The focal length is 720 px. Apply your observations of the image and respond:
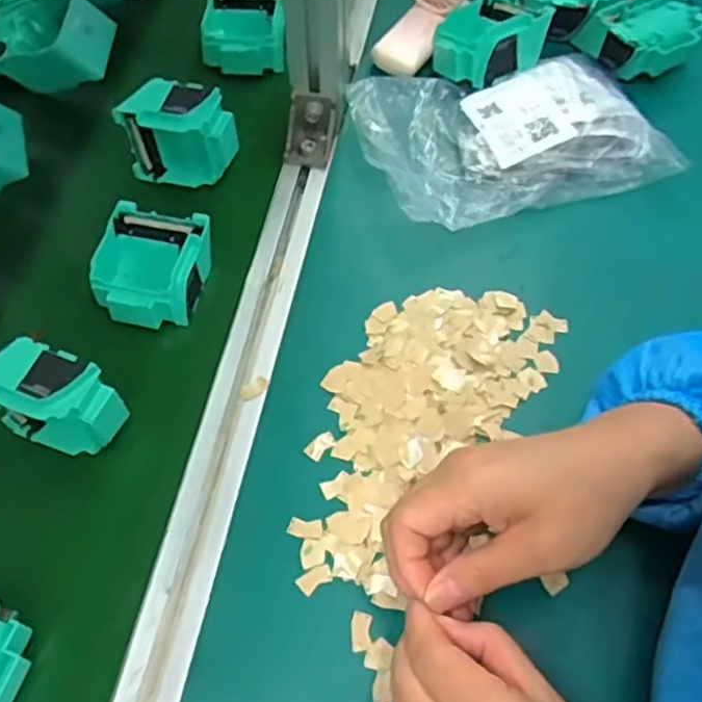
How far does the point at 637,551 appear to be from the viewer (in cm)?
42.5

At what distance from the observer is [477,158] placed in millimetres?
555

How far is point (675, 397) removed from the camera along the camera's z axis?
389 mm

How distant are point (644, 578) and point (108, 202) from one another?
0.455 metres

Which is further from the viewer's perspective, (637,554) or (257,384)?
(257,384)

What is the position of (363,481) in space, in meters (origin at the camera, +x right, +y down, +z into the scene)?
(0.007, 0.080, 0.446)

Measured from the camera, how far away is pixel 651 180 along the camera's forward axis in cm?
55.9

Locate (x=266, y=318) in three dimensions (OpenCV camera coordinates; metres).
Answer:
(-0.059, -0.022, 0.500)

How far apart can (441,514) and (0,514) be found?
0.289 metres

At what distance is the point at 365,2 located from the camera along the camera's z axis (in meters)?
0.670

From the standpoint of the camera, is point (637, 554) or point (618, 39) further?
point (618, 39)

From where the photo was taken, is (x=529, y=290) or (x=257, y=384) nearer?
(x=257, y=384)

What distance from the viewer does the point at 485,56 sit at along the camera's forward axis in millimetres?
569

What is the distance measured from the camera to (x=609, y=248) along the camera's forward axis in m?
0.558

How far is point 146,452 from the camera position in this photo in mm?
472

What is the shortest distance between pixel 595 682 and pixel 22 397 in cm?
36.4

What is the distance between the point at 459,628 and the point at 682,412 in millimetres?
159

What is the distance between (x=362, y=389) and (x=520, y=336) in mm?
116

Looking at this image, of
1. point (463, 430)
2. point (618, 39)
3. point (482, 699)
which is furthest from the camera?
point (618, 39)

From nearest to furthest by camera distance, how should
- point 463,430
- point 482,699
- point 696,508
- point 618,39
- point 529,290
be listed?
point 482,699
point 696,508
point 463,430
point 529,290
point 618,39

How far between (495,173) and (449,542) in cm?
29.6

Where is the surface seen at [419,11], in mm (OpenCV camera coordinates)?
(57, -287, 620)

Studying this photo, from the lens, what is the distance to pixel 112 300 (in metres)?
0.490
